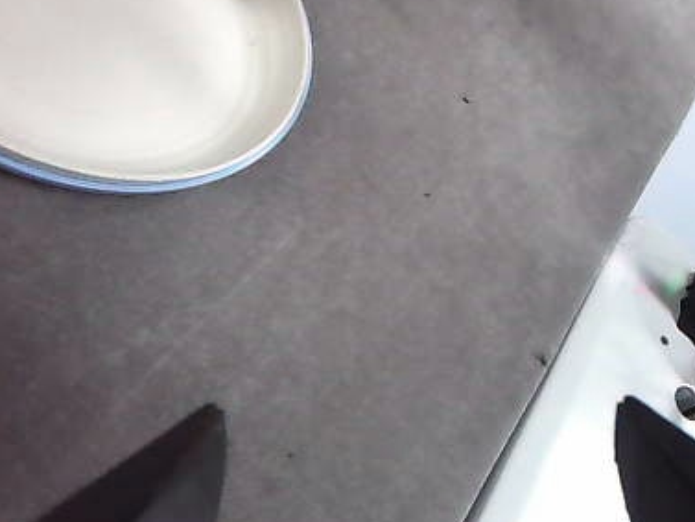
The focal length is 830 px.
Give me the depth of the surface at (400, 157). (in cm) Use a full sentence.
Seen from the camera, the surface at (400, 157) lies at a depth of 44.6 cm.
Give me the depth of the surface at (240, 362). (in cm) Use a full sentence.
Seen from the camera, the surface at (240, 362) lies at a depth of 35.6 cm.
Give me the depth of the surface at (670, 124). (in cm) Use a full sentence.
Seen from the camera, the surface at (670, 124) lies at a depth of 57.9 cm.
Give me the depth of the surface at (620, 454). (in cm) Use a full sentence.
Seen from the camera, the surface at (620, 454) lies at a depth of 11.7 cm.
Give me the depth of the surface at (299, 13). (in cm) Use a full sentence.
Seen from the camera, the surface at (299, 13) lies at a depth of 42.2 cm.
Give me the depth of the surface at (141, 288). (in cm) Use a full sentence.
Seen from the camera, the surface at (141, 288) lies at a depth of 35.0 cm.
